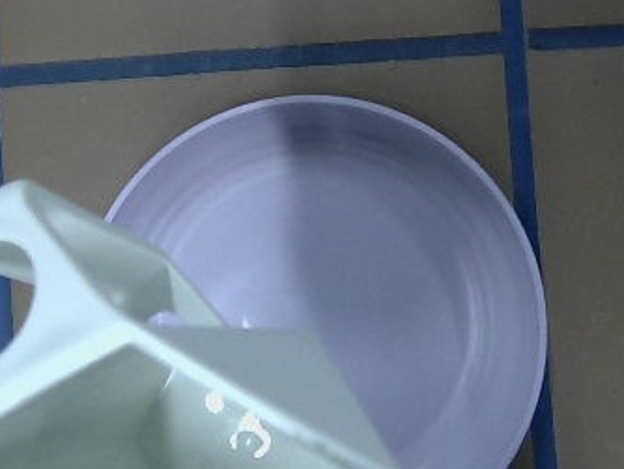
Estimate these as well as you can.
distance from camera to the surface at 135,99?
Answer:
around 38.8 cm
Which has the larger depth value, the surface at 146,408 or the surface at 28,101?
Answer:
the surface at 28,101
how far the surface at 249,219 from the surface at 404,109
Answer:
around 8.6 cm
